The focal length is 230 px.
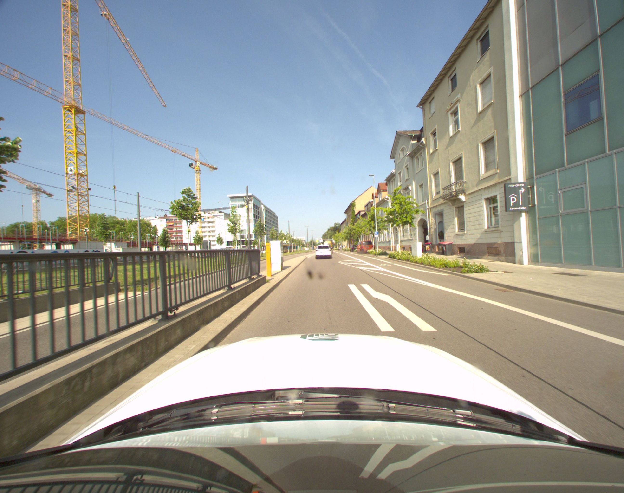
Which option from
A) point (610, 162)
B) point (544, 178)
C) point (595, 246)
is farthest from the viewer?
point (544, 178)

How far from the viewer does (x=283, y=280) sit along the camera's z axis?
10.4m

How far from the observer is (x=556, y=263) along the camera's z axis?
1122 centimetres

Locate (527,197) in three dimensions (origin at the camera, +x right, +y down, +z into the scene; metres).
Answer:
(11.11, -2.47, 12.27)

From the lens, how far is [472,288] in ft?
26.7

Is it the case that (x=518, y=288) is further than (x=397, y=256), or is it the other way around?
(x=397, y=256)

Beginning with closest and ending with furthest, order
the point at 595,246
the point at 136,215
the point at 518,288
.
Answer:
the point at 518,288, the point at 595,246, the point at 136,215

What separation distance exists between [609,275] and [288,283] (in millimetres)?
11809

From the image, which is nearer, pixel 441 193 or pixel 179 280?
pixel 179 280

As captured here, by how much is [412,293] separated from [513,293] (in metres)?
3.07

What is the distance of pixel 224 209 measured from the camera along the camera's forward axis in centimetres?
3112

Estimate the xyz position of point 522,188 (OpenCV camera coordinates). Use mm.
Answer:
(10804, -2913, 12238)

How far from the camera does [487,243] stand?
1537 cm

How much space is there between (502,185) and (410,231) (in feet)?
49.9

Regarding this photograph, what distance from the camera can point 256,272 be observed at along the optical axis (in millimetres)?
8533

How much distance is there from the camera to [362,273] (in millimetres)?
12663

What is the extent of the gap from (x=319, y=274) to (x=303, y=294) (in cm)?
517

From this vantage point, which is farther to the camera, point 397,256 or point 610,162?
point 397,256

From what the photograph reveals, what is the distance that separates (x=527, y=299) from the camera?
641cm

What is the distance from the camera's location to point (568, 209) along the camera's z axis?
10.5 m

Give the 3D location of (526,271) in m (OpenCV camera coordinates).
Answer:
(9.65, 1.21, 10.74)

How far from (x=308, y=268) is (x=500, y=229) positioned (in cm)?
1234

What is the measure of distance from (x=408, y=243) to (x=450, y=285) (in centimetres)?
2185
